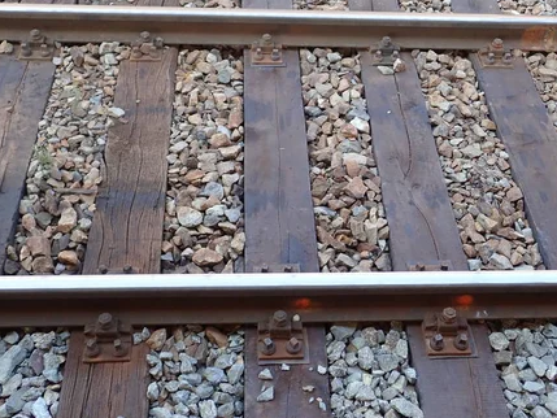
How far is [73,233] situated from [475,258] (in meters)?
1.62

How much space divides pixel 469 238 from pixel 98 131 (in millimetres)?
1742

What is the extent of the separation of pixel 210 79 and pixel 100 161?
77 cm

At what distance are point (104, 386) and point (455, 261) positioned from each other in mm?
1415

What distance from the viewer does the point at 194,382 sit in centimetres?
265

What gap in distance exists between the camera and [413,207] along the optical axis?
3.28m

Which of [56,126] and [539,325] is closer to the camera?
[539,325]

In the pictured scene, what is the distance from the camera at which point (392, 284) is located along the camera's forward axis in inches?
109

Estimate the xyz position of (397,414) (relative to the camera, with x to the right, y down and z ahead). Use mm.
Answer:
(401, 689, 2597)

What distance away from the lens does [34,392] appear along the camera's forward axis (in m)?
2.60

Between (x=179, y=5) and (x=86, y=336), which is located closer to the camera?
(x=86, y=336)

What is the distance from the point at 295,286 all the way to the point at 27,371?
951 millimetres

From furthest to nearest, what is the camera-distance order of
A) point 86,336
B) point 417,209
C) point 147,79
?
point 147,79, point 417,209, point 86,336

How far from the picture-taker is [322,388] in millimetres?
2648

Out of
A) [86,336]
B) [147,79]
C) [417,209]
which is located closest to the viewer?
[86,336]

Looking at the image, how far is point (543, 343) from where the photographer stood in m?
2.82

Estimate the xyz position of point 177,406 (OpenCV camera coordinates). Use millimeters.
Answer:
(-332, 651, 2584)

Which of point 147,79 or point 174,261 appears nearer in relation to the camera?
point 174,261

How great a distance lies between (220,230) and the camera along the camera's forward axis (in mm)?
3170

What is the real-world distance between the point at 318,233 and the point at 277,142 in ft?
1.90

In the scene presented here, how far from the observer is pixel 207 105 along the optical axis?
147 inches

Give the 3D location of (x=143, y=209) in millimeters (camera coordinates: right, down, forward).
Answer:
(-556, 2, 3211)

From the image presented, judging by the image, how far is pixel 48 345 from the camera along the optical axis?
2736 millimetres
